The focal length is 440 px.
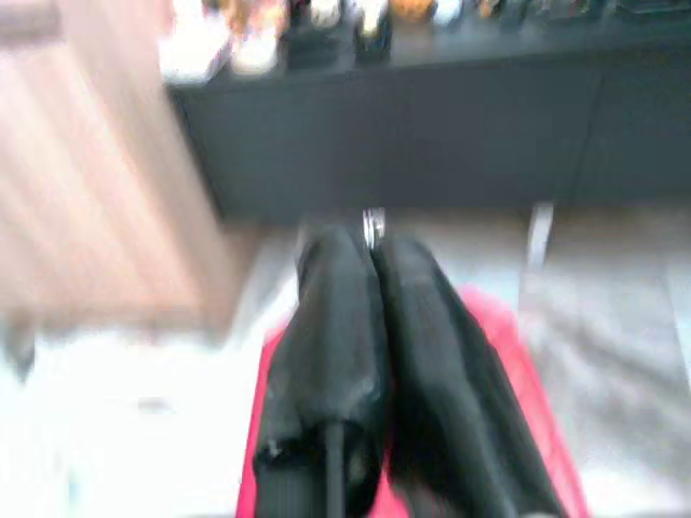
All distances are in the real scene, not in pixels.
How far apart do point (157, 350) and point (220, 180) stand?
440mm

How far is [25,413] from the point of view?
37.14 inches

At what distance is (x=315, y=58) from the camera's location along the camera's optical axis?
0.807m

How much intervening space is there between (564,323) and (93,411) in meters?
1.045

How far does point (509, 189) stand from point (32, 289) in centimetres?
109.4

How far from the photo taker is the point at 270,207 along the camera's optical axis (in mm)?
996

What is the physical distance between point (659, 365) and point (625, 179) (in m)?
0.379

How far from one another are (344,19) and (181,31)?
33.0 cm

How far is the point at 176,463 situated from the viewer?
0.819 meters

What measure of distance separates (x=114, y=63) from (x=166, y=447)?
2.318 feet

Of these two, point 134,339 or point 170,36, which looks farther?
point 134,339

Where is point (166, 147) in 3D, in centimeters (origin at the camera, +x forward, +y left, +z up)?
(84.0, 34.1, 19.7)

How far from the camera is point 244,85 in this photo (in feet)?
2.707

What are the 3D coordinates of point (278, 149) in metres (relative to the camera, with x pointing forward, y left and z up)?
(0.901, 0.136, 0.207)

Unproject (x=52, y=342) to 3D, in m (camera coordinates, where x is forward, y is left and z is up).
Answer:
(1.103, 0.742, -0.239)

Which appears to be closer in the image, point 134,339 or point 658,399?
point 658,399

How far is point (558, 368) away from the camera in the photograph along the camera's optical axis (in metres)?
0.878

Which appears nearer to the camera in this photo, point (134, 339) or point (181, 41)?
point (181, 41)

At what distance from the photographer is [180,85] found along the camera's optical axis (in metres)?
0.831

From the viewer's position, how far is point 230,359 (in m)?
0.990

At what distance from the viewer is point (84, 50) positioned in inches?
25.38
